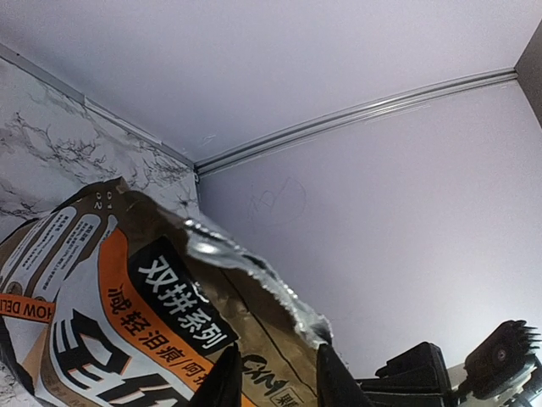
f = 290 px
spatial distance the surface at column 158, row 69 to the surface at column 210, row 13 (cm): 13
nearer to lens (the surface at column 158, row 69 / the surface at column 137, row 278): surface at column 137, row 278
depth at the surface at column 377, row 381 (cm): 15
